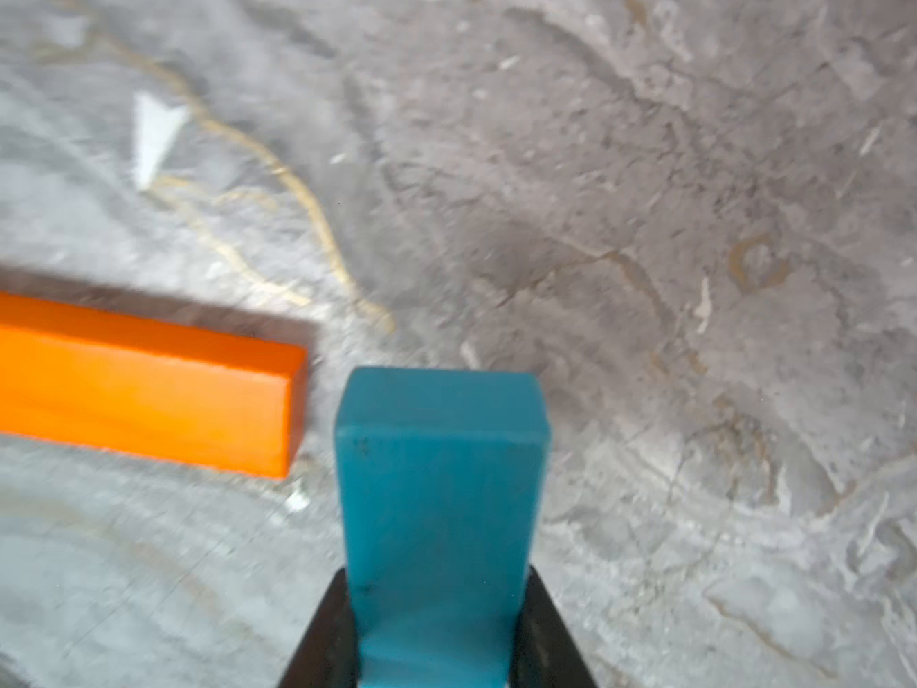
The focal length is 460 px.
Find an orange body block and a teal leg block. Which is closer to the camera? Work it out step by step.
Orange body block: at (3, 363), depth ≈ 10.2 cm
Teal leg block: at (442, 437), depth ≈ 6.4 cm
Depths: 6.4 < 10.2
Closer: teal leg block
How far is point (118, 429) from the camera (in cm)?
10.9
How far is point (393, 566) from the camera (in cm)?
7.6
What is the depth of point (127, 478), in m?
0.133
